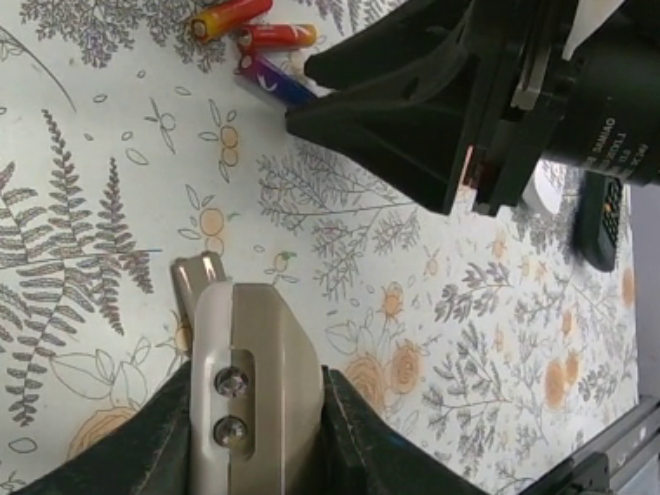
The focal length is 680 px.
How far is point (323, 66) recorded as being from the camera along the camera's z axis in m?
0.299

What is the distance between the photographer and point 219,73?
27.6 cm

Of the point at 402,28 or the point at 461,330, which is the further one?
the point at 461,330

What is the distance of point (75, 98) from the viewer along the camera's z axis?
22.3 centimetres

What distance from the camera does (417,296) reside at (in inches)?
15.30

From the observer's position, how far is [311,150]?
0.320 metres

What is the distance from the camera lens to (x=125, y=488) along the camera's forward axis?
0.258ft

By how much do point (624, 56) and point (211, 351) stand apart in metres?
0.180

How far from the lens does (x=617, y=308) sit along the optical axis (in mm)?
679

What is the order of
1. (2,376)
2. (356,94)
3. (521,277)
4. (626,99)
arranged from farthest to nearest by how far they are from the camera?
(521,277)
(356,94)
(626,99)
(2,376)

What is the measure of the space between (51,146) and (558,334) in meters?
0.448

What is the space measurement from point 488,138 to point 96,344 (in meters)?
0.151

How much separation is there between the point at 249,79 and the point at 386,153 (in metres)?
0.065

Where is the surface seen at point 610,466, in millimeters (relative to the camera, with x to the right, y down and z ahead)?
(261, 204, 642)

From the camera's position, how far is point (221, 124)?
0.903 ft

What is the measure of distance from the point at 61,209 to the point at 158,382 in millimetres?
72

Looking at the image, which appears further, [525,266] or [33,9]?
[525,266]

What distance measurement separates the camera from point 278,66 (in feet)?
1.001

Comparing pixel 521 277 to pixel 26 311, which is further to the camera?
pixel 521 277

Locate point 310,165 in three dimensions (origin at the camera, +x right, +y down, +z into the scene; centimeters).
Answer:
(-1.0, -3.7, 31.8)

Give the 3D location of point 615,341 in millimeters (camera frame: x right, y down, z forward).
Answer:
(273, 91, 671)

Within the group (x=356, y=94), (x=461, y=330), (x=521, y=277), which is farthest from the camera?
(x=521, y=277)

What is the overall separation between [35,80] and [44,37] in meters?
0.015
